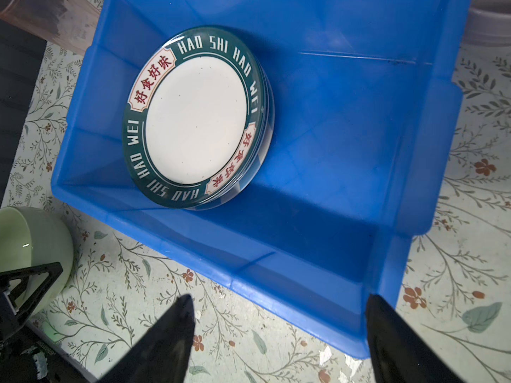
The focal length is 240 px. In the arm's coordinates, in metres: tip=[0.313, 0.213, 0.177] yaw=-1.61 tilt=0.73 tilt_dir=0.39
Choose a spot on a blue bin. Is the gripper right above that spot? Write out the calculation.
Blue bin: pixel (351, 34)
Going straight down, the gripper lands at: (334, 254)
Offset right in the picture ≈ 0.031 m
Offset up in the picture ≈ 0.195 m
Picture right, in the arm's axes = (cos(yaw), sin(yaw)) = (cos(-1.61), sin(-1.61)) = (-0.039, -0.999)
Picture up, in the arm's axes = (-sin(yaw), cos(yaw)) = (0.999, -0.039)
Move = offset right × picture right + offset up × picture up = 0.031 × (-0.039, -0.999) + 0.195 × (0.999, -0.039) = (0.194, -0.039) m
Goal = tip + move = (0.313, 0.213) + (0.194, -0.039) = (0.507, 0.174) m
Length of the move = √(0.194² + (-0.039)²) = 0.198 m
Lined up (within 0.02 m)? 0.198 ≥ 0.02, so no
